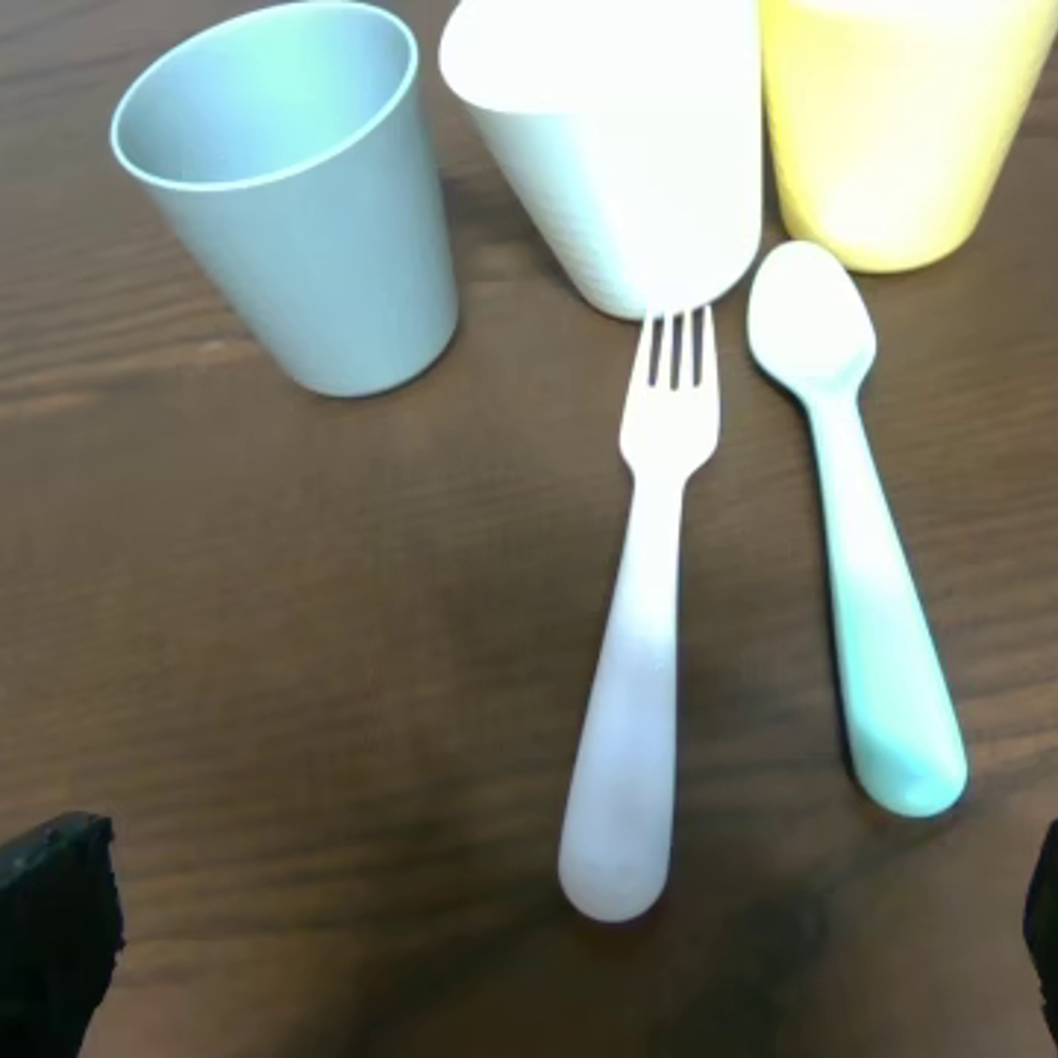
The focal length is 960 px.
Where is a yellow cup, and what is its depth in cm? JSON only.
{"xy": [894, 74], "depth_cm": 21.7}
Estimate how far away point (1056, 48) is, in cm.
32.7
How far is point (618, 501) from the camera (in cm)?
24.6
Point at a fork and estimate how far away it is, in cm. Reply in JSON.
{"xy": [621, 803], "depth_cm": 19.2}
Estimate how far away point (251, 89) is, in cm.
26.0
